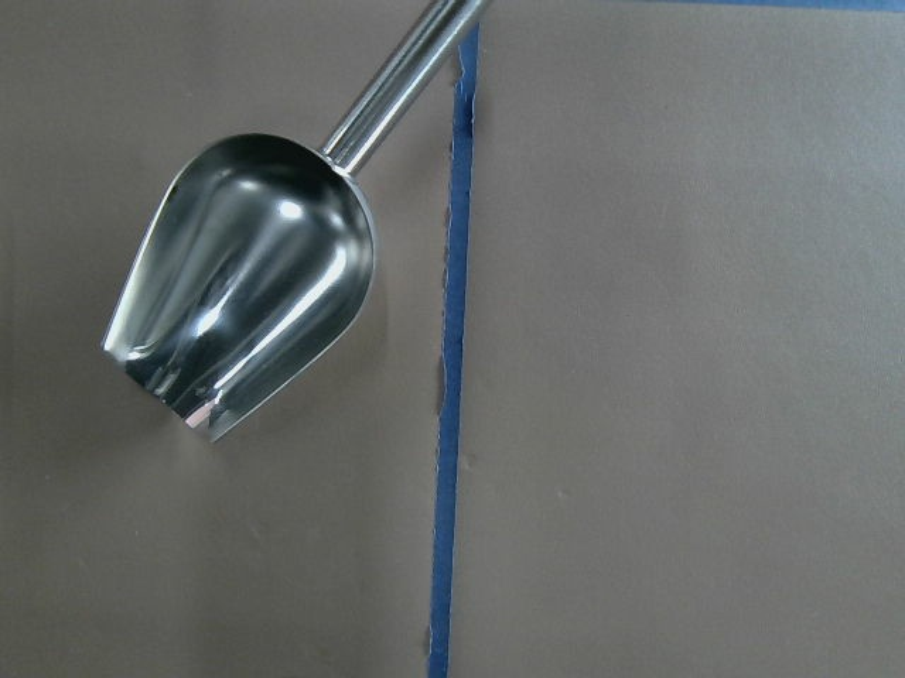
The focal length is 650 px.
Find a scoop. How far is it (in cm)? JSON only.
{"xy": [252, 271], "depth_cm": 29.1}
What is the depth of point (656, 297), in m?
0.317
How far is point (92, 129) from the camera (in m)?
0.319
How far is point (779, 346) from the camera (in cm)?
31.6
